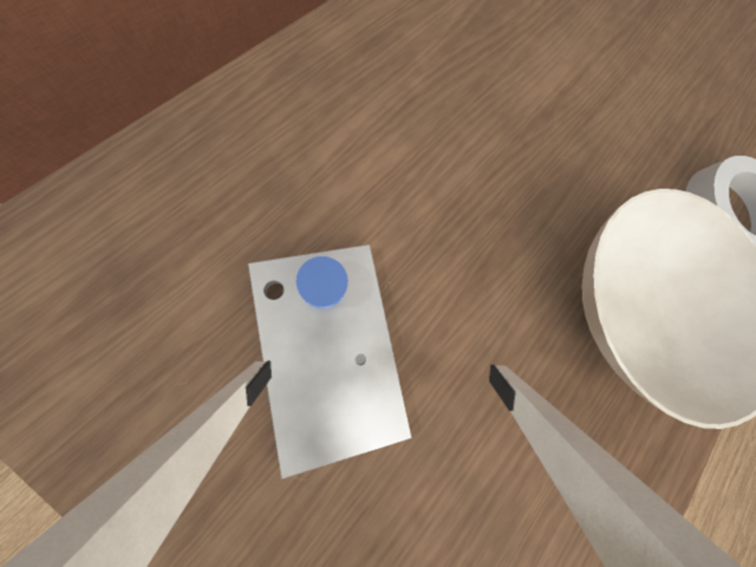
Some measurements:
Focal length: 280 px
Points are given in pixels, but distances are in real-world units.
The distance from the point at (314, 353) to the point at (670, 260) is 35.6 cm.
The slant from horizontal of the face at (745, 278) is 58°.
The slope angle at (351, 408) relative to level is 0°.
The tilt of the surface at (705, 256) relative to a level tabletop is 45°.
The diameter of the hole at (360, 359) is 0.8 cm.
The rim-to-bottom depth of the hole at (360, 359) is 0.7 cm.
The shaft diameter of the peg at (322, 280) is 3.5 cm.
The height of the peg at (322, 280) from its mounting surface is 2.2 cm.
